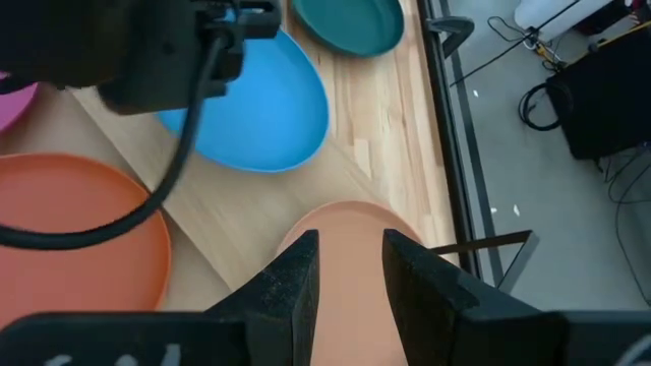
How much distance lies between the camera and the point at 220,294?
1.099ft

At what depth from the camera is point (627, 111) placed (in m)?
1.81

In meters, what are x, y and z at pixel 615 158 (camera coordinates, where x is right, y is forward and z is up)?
(2.033, 2.277, 0.193)

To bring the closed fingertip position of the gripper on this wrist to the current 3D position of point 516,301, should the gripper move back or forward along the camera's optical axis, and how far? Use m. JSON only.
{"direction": "back", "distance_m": 0.047}

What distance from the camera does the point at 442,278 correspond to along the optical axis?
0.234 ft

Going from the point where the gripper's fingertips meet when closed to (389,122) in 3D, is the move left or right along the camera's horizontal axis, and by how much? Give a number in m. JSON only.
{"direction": "right", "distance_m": 0.087}

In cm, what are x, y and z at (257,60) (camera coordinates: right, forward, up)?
(-7.6, 37.9, 14.4)

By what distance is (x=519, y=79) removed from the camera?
7.065 feet

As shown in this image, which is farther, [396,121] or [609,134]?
[609,134]

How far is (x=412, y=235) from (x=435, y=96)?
276 millimetres

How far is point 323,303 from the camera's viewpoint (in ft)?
1.11

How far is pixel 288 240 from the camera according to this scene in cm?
32.4

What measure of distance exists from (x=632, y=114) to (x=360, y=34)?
2081 millimetres

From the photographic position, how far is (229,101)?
0.35m

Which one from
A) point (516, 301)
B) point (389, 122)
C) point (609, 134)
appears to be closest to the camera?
point (516, 301)

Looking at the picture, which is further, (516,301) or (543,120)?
(543,120)

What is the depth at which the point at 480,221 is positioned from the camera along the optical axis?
1.63m

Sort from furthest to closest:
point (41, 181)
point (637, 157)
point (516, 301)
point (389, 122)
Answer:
point (637, 157), point (389, 122), point (41, 181), point (516, 301)

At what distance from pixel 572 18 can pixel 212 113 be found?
2.87 m

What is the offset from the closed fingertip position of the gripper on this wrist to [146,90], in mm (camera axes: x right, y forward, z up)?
(-92, 43, 62)

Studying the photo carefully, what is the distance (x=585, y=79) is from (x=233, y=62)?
2.43 meters

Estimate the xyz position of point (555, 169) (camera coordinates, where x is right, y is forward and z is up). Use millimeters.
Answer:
(1416, 1998, 101)

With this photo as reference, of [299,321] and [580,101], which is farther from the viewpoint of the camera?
[580,101]

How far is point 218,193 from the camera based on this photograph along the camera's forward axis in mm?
321

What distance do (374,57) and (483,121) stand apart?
1602mm

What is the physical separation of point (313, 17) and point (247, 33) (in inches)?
12.70

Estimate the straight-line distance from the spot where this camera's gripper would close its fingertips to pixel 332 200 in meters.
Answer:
0.26
